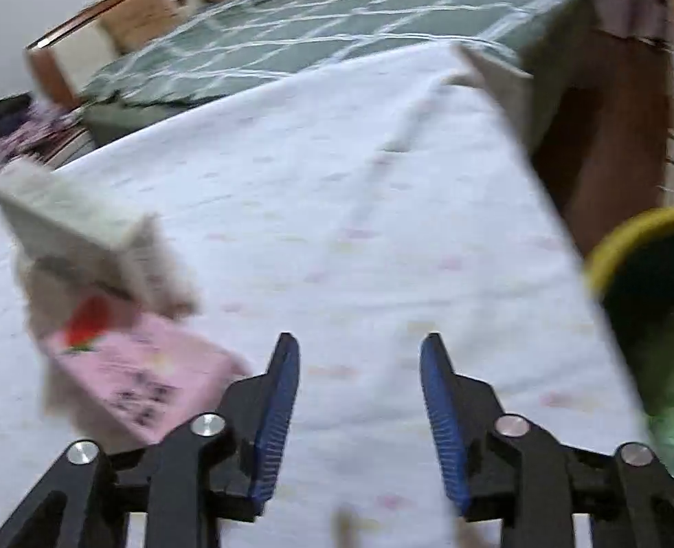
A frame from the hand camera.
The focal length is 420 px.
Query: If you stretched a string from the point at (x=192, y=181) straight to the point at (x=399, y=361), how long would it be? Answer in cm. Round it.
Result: 25 centimeters.
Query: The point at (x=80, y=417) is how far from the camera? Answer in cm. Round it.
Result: 20 centimeters.
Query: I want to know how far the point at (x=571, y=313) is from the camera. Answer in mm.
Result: 166 millimeters.
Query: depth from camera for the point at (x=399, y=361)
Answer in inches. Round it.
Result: 7 inches.
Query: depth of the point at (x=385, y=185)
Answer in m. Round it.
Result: 0.26 meters.
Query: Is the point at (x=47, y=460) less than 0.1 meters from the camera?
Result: No.
